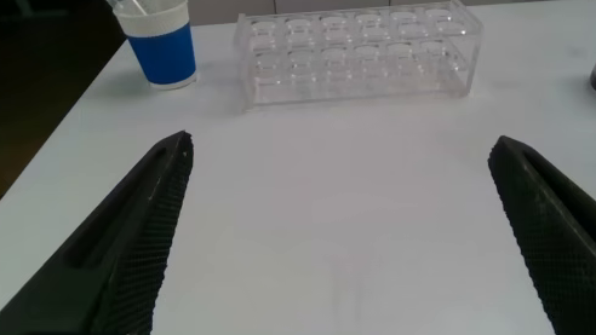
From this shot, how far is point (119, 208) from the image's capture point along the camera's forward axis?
8.7 cm

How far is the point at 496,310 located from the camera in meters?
0.231

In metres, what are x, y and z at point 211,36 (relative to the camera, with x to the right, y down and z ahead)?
(-0.125, -0.190, 0.567)

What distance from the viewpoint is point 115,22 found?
8.840ft

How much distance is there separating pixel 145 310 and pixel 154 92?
41.6 centimetres

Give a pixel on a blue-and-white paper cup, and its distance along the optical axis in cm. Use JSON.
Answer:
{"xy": [161, 34], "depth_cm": 40.9}

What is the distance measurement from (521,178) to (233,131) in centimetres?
31.6

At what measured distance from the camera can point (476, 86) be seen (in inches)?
16.44

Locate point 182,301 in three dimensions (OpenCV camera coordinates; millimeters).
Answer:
(-74, 86, 253)

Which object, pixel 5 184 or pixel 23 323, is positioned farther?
pixel 5 184

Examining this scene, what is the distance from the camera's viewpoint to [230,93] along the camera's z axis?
0.445 m

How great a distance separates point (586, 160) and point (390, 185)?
168mm

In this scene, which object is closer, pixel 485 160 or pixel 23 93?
pixel 485 160

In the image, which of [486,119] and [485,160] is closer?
[485,160]

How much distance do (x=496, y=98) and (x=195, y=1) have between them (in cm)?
104.4

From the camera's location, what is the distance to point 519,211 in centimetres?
10.1

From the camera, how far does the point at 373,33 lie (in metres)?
0.386

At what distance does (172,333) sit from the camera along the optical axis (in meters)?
0.238
